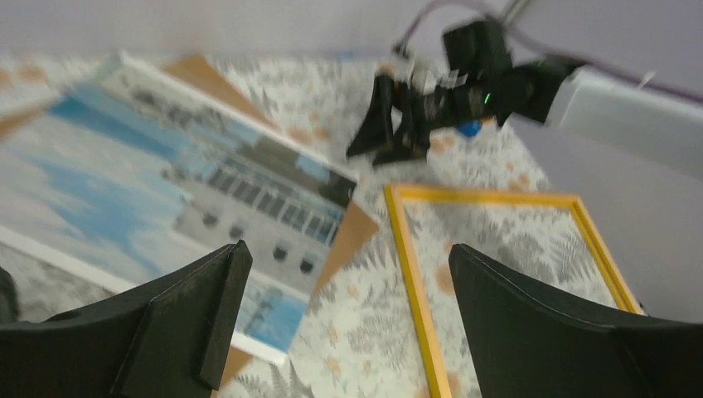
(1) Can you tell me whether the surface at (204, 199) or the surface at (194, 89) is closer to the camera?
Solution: the surface at (204, 199)
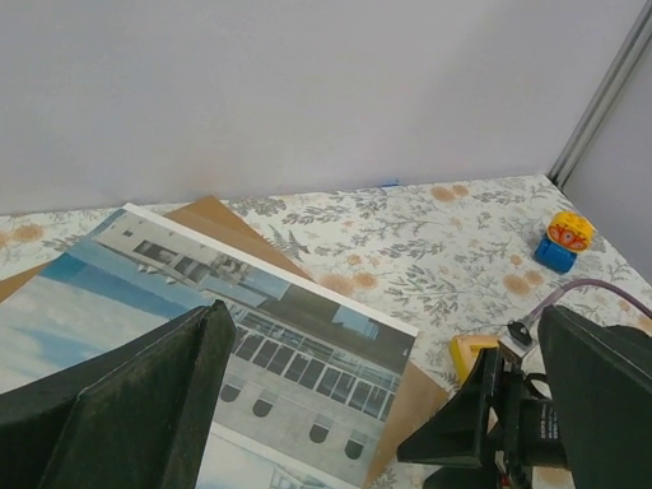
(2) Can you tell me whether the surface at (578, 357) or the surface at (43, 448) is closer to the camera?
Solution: the surface at (43, 448)
